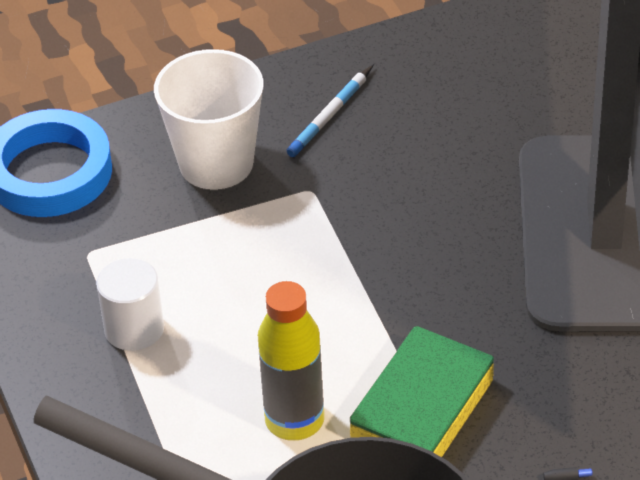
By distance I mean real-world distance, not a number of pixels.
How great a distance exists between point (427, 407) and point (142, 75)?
5.225ft

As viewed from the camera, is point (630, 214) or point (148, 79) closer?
point (630, 214)

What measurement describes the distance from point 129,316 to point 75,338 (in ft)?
0.218

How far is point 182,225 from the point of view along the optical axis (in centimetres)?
183.6

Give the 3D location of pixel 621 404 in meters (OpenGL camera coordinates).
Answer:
(0.232, -0.127, -1.684)

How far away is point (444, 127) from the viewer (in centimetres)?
190.7

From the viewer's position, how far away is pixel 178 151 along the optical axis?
6.045ft

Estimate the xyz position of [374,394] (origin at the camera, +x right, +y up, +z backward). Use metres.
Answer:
(0.042, -0.118, -1.664)

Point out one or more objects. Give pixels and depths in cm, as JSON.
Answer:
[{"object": "plug", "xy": [566, 474], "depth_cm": 162.7}]

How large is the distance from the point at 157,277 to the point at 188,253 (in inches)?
3.95

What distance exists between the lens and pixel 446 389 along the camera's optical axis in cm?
166.5

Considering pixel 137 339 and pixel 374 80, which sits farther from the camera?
pixel 374 80

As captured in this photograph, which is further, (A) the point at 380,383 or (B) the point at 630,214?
(B) the point at 630,214

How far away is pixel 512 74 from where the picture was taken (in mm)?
1952

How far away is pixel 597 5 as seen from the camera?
201.4 centimetres

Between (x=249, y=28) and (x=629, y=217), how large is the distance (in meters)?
1.495

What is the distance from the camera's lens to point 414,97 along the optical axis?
1.936m

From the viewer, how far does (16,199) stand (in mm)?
1841
